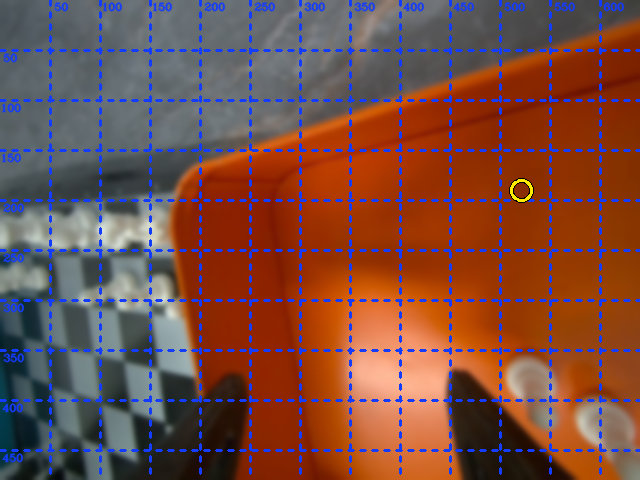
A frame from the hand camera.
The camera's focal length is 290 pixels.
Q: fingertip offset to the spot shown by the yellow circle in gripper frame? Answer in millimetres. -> right by 65, then up by 51, then forward by 35
